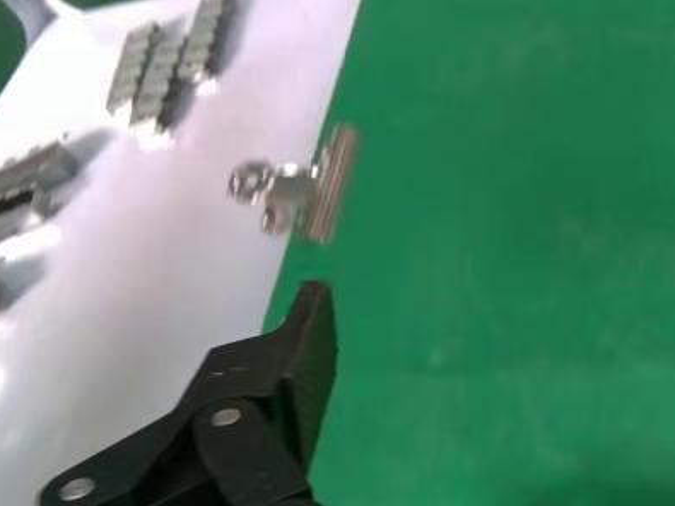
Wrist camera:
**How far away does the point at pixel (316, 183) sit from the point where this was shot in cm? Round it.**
approximately 41 centimetres

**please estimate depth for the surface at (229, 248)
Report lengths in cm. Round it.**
approximately 56 centimetres

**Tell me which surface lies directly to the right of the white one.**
A green surface lies directly to the right of the white one.

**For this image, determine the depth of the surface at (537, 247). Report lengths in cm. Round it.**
approximately 33 centimetres

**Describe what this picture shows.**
A black gripper finger reaches in from the bottom over a white surface and a green surface, with a shiny silver metal piece near the border between them and more grey metal pieces at the upper left.

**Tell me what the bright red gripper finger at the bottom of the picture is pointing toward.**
The gripper finger at the bottom is black, not red, and it points up toward the shiny silver metal piece.

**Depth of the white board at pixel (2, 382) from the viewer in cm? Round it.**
approximately 56 centimetres

